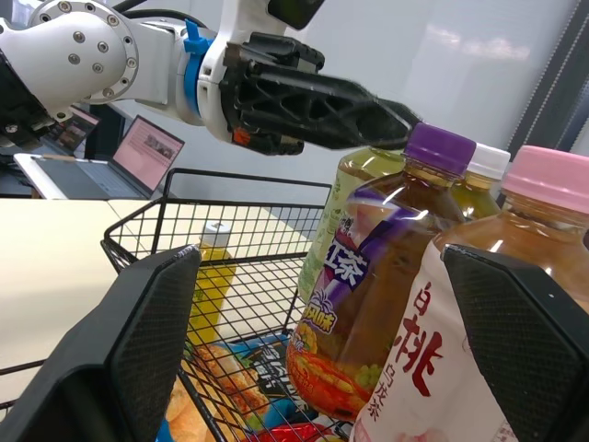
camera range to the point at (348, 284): 17.7 cm
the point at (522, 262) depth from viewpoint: 8.0 cm
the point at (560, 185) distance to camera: 10.9 cm
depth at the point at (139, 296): 6.7 cm
